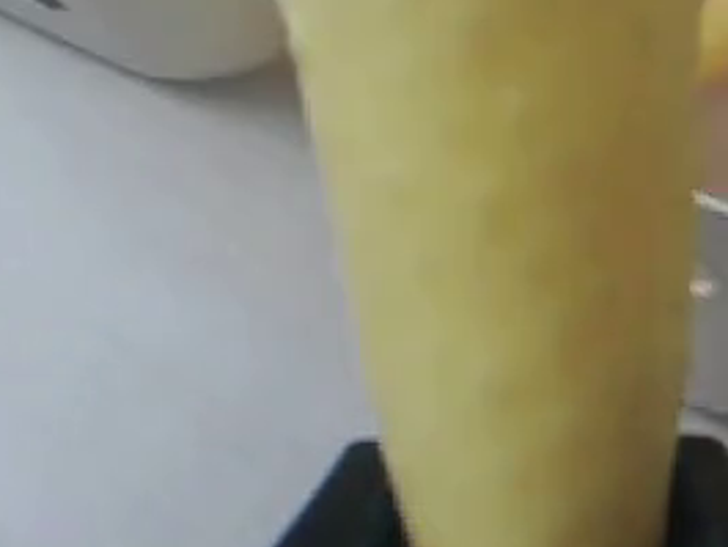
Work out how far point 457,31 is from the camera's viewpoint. 3.1 inches.
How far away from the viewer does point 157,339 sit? 14.7 inches.
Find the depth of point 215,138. 15.6 inches.
